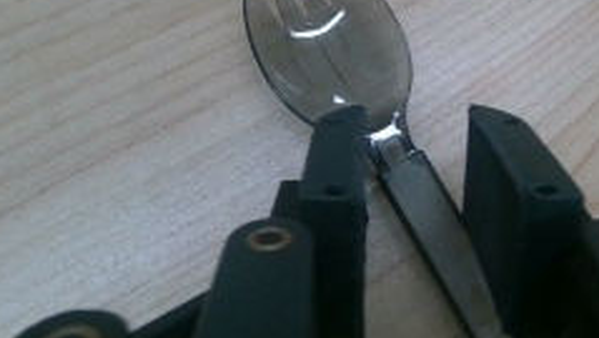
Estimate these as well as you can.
(1) At what distance from the camera does the surface at [352, 158] appear in m? A rough figure will do. Leave out the unit.
Solution: 0.08
(2) Could you tell me how far apart the surface at [98, 116] and the smoky translucent spork at [332, 41] really are in m? A rough figure will do. Leave out the unit. If something is missing from the image, reply not visible.
Solution: 0.06
(3) Please tell me the depth of the surface at [139, 259] as seen from the camera. [m] A rough figure will do. Leave out the unit.
Solution: 0.12
